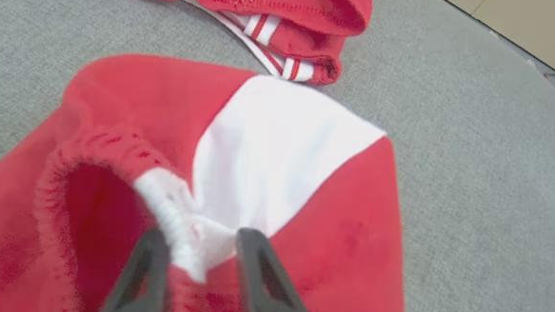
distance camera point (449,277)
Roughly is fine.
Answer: about 25 centimetres
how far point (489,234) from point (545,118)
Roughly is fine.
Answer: about 17 centimetres
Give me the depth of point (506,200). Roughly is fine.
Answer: about 30 centimetres
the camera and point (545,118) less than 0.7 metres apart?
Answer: yes
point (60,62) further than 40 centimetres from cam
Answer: no
